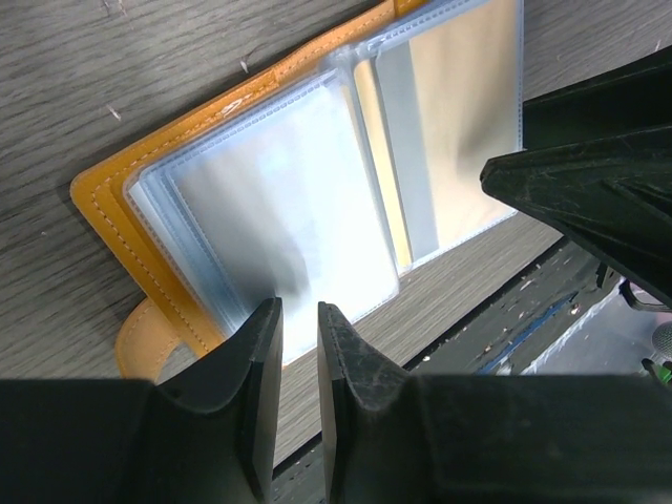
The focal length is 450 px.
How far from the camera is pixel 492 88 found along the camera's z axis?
160 mm

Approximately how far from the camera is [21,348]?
110 millimetres

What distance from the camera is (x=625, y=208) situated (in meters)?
0.143

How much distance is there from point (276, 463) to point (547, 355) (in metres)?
0.265

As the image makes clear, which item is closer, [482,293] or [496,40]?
[496,40]

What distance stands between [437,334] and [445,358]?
28mm

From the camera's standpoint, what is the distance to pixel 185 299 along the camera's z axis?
0.129 meters

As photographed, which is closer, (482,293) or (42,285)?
(42,285)

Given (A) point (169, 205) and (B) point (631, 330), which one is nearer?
(A) point (169, 205)

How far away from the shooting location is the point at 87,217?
104mm

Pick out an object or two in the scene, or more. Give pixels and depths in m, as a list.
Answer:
- card holder (104, 205): 0.105 m

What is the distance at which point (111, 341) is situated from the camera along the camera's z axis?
0.126 metres

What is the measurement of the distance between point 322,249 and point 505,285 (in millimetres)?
170

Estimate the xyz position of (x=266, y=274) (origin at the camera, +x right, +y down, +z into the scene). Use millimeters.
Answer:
(-22, 7, 141)

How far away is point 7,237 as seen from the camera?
0.098 m

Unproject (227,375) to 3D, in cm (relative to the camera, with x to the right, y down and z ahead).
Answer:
(-2.0, 2.3, 8.2)

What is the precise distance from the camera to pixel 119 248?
11.2cm

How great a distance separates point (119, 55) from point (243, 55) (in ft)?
0.100
